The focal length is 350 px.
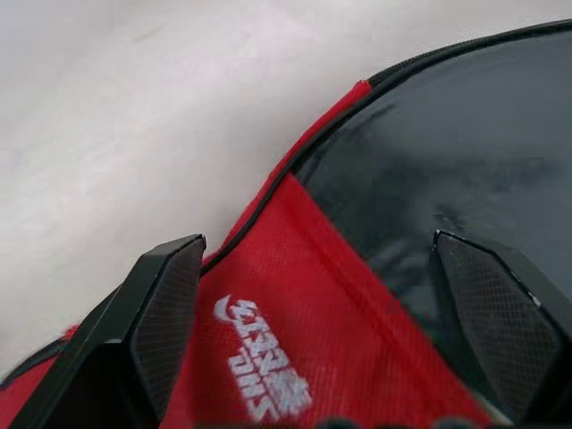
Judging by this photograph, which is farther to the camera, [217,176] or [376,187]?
[217,176]

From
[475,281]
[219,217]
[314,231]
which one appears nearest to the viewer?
[475,281]

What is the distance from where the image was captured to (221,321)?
99mm

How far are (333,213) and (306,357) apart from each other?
44 millimetres

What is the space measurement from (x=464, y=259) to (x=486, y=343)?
0.020m

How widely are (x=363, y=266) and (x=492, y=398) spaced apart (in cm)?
4.3

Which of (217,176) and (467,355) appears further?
(217,176)

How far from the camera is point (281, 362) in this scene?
3.80 inches

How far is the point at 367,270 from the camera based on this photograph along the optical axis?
0.330 ft

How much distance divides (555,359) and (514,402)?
1.6 centimetres

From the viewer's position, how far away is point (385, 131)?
0.406 ft

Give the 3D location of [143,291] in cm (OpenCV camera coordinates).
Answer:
(-2.7, 1.5, 6.8)

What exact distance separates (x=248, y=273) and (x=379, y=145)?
0.063 m

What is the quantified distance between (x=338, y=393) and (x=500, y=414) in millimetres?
38

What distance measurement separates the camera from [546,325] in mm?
61

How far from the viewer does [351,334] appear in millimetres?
99

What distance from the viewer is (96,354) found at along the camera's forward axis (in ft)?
0.187

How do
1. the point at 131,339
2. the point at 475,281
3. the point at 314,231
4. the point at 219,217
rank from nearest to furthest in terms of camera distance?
the point at 131,339 → the point at 475,281 → the point at 314,231 → the point at 219,217

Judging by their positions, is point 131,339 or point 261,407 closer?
point 131,339

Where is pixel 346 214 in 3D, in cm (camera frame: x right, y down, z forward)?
(2.1, 0.0, 11.3)

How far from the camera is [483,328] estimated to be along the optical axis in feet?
0.254

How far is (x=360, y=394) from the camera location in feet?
0.296

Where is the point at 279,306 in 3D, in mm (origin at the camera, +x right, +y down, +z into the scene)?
(0, 26, 98)
